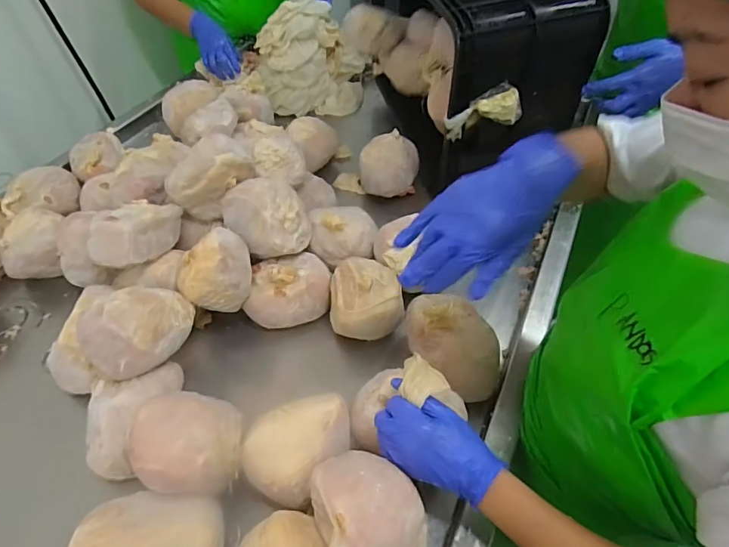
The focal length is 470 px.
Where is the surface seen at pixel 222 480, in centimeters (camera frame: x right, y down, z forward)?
(-16.3, 23.7, 53.6)

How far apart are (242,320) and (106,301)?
0.242 meters

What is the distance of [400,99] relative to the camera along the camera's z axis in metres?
1.099

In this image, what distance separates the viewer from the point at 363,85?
1266 millimetres

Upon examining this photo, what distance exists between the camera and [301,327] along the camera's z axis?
0.770 meters

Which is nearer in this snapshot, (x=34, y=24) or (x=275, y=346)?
(x=275, y=346)

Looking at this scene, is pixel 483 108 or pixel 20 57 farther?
pixel 20 57

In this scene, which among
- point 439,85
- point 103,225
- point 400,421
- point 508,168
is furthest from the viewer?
point 439,85

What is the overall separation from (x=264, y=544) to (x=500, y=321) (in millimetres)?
464

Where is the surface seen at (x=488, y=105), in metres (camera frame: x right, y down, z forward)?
(0.198, -0.271, 0.776)

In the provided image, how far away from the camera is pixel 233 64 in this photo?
1.225 metres

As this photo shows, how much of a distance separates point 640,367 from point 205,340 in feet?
1.986

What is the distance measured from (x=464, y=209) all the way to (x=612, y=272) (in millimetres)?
161

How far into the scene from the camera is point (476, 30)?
2.315 ft

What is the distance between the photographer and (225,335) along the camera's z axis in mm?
762

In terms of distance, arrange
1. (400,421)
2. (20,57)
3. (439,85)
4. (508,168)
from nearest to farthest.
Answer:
1. (508,168)
2. (400,421)
3. (439,85)
4. (20,57)

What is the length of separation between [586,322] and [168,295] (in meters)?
0.509

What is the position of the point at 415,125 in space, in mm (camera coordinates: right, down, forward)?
(115, -340, 1102)

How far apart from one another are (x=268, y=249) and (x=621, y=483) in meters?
0.526

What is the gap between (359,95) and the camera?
4.123 feet

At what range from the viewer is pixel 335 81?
124.1cm

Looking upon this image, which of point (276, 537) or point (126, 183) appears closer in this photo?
point (276, 537)

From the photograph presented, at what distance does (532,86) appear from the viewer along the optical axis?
2.631ft
